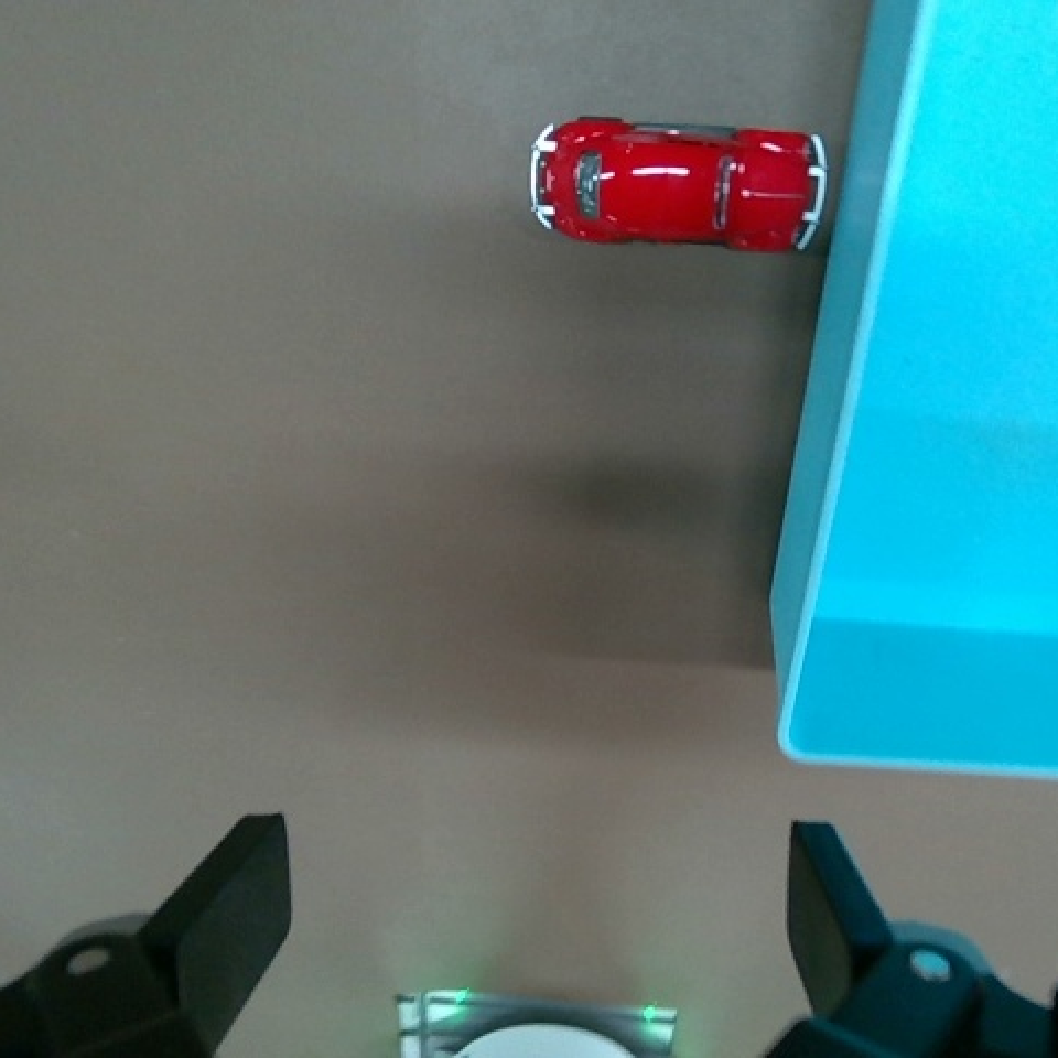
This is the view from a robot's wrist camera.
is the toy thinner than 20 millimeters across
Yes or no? No.
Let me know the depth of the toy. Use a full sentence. Seen from the camera, the toy lies at a depth of 323 millimeters.
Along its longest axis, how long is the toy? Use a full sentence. The physical length of the toy comes to roughly 117 millimeters.
